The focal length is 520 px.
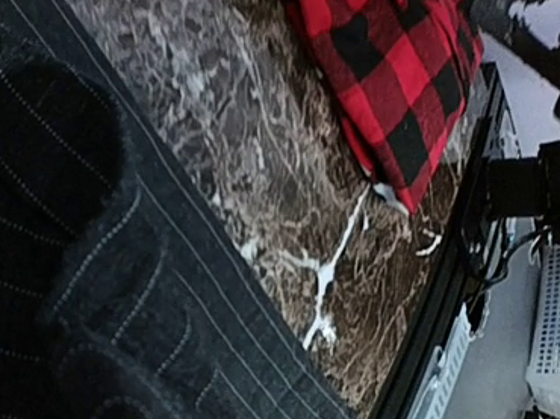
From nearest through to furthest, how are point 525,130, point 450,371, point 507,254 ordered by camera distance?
point 450,371, point 507,254, point 525,130

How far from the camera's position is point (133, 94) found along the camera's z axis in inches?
7.68

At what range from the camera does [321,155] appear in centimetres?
29.7

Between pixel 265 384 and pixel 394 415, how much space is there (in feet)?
0.579

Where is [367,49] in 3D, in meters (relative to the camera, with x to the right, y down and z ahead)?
(0.053, -0.096, 0.300)

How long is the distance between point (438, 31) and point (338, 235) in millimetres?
173

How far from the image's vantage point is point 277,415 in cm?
24.0

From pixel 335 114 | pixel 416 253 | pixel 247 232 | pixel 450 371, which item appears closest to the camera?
pixel 247 232

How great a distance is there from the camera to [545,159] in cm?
46.0

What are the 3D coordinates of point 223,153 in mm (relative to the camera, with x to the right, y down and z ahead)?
(-25, -25, 233)

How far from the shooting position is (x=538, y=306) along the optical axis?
0.772 m

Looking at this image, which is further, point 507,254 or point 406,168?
point 507,254

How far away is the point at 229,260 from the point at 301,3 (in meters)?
0.144

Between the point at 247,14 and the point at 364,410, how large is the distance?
25.5 cm

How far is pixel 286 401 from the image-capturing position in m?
0.243

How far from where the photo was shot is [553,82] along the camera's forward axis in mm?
173

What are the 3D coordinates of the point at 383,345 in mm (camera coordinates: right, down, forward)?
(73, 93, 349)

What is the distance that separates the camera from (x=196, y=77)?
0.223m

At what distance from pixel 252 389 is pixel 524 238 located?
1.849 feet

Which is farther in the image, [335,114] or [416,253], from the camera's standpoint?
[416,253]

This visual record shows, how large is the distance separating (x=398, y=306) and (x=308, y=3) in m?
0.219

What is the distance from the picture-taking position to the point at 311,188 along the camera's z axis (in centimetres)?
28.6

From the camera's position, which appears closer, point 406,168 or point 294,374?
point 294,374
